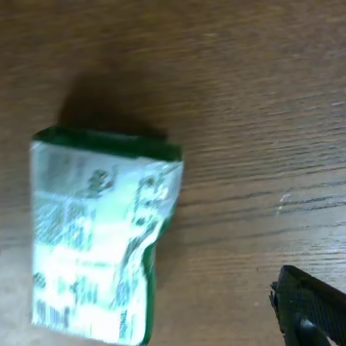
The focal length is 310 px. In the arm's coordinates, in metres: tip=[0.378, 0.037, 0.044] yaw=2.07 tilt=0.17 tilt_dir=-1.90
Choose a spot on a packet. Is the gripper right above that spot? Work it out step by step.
Packet: pixel (103, 236)
Where the gripper would land: (132, 244)
Offset right in the picture ≈ -0.011 m
Offset up in the picture ≈ 0.003 m
Picture right, in the arm's axes = (cos(yaw), sin(yaw)) = (cos(2.07), sin(2.07)) = (-0.479, 0.878)
Picture up, in the arm's axes = (-sin(yaw), cos(yaw)) = (-0.878, -0.479)
Move = offset right × picture right + offset up × picture up = -0.011 × (-0.479, 0.878) + 0.003 × (-0.878, -0.479) = (0.003, -0.011) m
New position = tip + move = (0.378, 0.037) + (0.003, -0.011) = (0.381, 0.026) m
Length of the move = √(0.003² + (-0.011)²) = 0.011 m
Lined up (within 0.02 m)? 0.011 < 0.02, so yes
